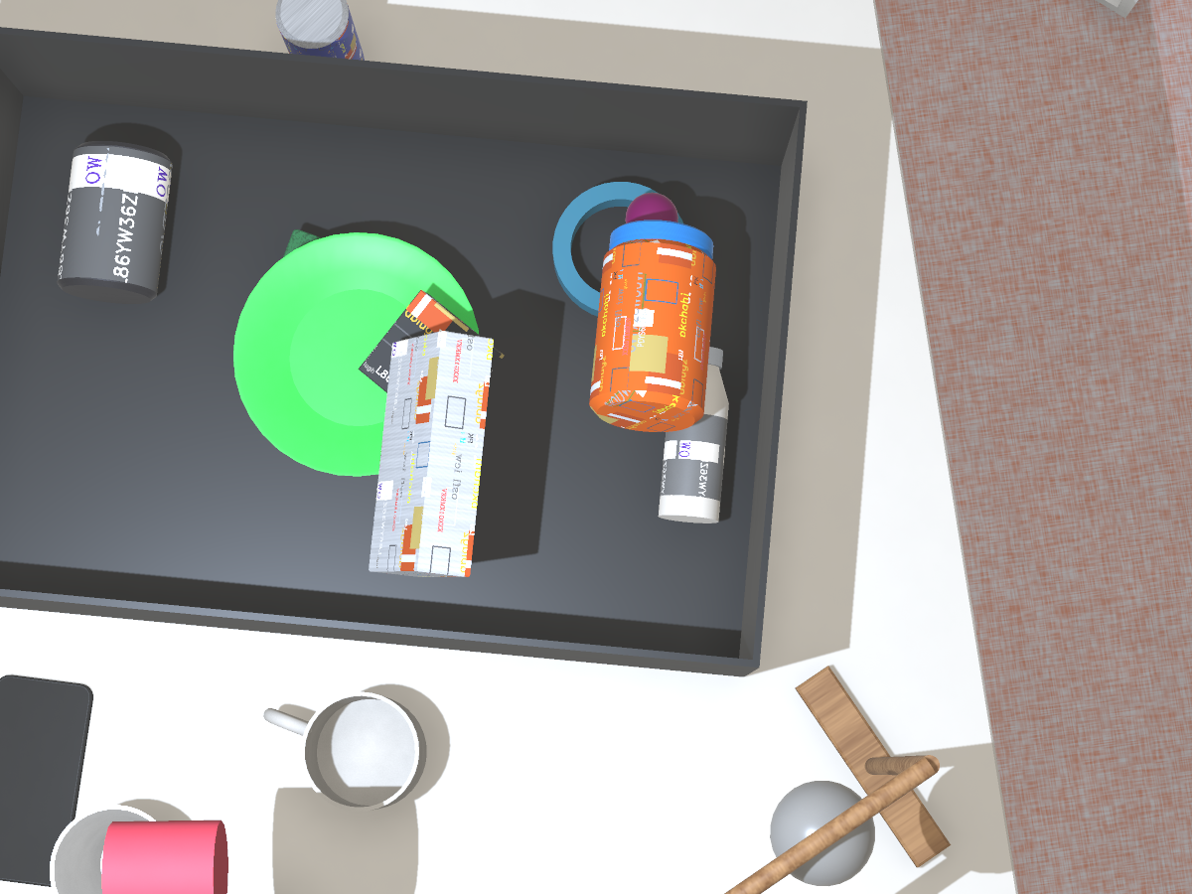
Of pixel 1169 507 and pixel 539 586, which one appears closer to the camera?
pixel 539 586

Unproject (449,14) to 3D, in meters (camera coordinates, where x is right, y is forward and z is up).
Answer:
(-0.114, 1.887, 0.338)

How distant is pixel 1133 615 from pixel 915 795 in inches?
33.72

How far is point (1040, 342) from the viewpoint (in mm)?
2619

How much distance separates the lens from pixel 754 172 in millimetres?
1868

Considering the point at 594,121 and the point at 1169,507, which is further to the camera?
the point at 1169,507

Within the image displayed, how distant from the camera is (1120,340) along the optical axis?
2.620 m

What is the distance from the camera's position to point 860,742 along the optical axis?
180.1 cm

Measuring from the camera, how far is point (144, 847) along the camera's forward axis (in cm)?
137.5

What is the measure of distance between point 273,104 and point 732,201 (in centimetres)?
35.8

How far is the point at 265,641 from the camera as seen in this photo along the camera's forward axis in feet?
5.978

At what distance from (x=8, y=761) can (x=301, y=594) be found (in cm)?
24.9

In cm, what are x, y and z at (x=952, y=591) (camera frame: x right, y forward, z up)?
(26.9, 182.8, -10.9)

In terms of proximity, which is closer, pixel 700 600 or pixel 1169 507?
pixel 700 600

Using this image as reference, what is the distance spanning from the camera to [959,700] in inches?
71.54

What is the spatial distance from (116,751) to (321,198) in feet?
1.471

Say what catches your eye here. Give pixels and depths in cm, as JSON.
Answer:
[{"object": "can", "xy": [114, 223], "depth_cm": 178.7}, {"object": "plate", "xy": [327, 344], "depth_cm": 181.3}]

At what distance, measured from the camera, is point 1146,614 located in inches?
101.59
